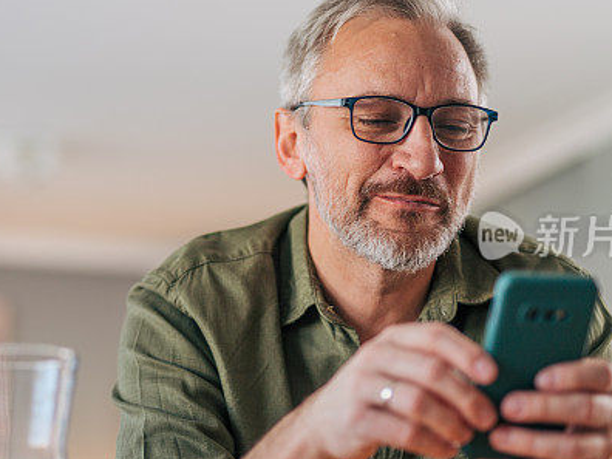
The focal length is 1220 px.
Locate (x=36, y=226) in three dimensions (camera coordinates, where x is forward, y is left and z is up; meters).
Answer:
(7.13, 1.59, 0.02)

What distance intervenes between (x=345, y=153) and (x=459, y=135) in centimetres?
13

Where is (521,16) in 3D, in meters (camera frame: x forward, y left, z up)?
(4.03, -0.69, 0.69)

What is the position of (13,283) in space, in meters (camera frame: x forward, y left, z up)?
(7.37, 1.79, -0.33)

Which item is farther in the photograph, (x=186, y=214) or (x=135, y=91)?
(x=186, y=214)

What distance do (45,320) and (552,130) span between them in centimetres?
353

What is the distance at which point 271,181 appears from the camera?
6.11 m

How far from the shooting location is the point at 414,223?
1.33m

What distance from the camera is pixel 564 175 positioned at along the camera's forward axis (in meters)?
5.38

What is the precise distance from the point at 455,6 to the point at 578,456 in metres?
0.78

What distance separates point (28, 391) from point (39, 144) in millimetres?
4761

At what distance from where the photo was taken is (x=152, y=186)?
20.3 feet

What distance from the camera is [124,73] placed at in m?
4.56

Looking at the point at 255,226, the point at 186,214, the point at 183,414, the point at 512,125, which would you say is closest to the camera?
the point at 183,414

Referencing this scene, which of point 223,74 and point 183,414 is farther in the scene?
point 223,74

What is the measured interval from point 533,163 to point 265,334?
13.9 feet

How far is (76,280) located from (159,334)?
6337 millimetres

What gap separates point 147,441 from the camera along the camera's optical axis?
1.19m

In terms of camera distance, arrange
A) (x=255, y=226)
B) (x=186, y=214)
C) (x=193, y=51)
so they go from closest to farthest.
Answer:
(x=255, y=226), (x=193, y=51), (x=186, y=214)

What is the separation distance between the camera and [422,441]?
833 mm

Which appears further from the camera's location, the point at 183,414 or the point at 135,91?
the point at 135,91

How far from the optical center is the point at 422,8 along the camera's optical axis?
56.5 inches

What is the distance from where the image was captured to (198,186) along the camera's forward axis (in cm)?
621
